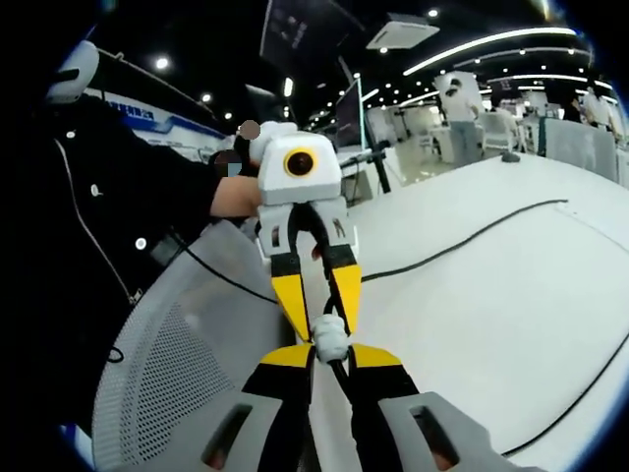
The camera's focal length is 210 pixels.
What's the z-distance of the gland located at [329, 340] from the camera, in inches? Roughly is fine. 4
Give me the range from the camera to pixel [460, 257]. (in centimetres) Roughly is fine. 27
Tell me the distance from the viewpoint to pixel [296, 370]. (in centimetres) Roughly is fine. 8
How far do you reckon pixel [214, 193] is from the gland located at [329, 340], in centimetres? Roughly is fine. 29
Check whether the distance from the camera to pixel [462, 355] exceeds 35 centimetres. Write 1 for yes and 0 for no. 0
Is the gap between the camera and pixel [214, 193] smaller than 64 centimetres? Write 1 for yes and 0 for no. 1
